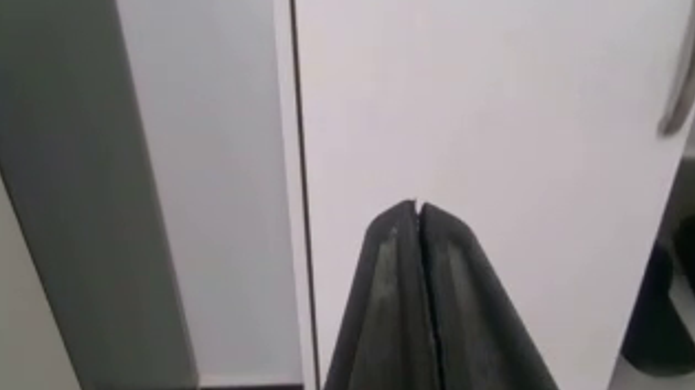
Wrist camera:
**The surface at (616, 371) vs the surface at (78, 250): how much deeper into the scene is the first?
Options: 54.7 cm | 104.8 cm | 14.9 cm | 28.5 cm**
28.5 cm

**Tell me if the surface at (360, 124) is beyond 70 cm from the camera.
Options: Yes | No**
No

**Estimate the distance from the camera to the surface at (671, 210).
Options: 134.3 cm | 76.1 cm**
76.1 cm

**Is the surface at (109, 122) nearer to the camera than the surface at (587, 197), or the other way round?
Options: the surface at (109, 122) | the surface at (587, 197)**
the surface at (587, 197)

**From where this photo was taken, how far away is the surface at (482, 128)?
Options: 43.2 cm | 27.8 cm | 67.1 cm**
43.2 cm

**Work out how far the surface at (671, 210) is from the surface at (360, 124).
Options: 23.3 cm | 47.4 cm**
47.4 cm

